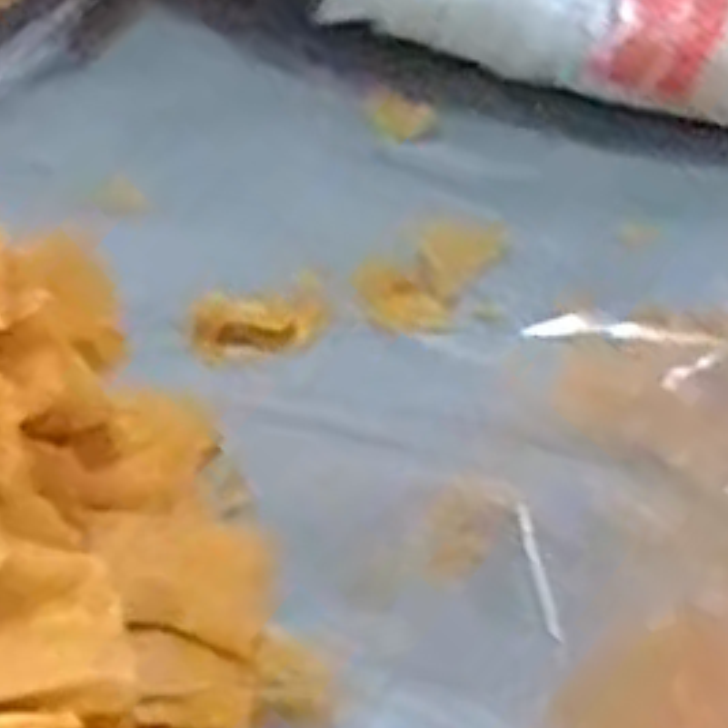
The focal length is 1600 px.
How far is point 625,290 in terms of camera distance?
102.5cm

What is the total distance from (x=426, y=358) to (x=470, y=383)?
32mm

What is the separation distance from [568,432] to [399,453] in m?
0.10

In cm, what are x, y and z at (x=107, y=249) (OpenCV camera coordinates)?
(-16.5, -7.4, 102.1)

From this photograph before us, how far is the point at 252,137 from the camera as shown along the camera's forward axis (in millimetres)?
1039

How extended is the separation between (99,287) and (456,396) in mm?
234

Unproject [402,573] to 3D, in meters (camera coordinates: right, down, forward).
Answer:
(0.019, 0.107, 0.839)

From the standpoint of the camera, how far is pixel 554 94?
104.5cm

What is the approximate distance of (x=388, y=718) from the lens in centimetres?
80.0

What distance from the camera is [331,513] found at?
0.88 m

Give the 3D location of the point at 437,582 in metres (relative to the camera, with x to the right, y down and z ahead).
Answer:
(0.037, 0.110, 0.832)

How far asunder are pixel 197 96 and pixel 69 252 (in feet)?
0.95

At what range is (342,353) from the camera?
37.52 inches

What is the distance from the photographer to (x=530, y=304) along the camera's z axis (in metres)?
1.02

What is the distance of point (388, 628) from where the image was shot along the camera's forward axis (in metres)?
0.82

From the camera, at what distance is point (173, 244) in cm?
103.6
